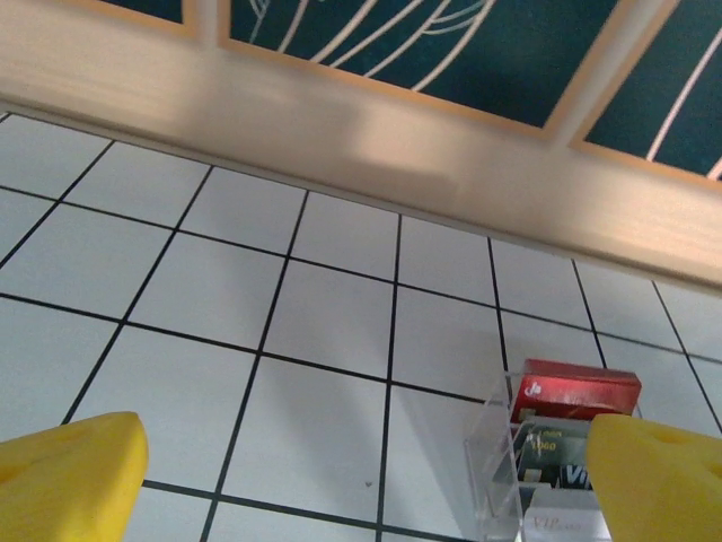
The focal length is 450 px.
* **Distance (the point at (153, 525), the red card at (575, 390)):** 26.2 cm
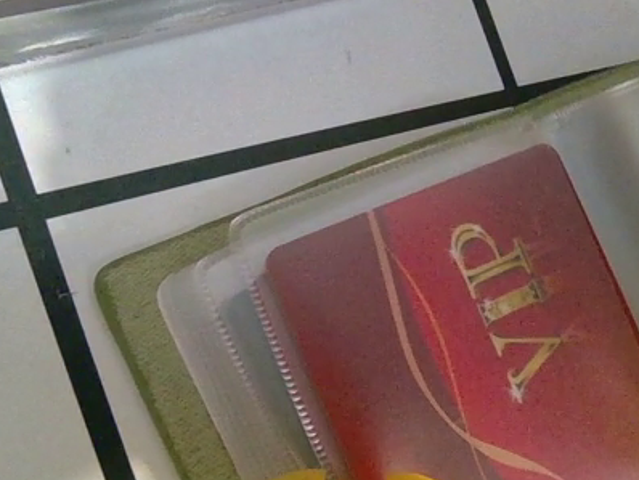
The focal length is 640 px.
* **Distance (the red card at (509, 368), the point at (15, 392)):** 7.4 cm
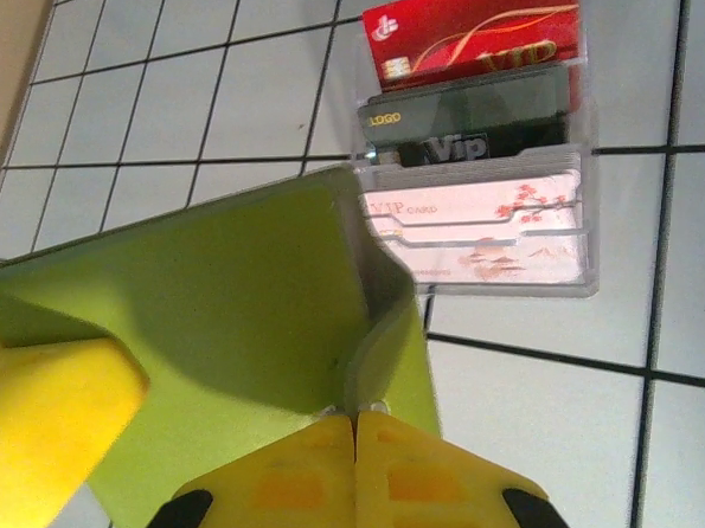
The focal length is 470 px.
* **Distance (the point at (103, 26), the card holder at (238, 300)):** 51.0 cm
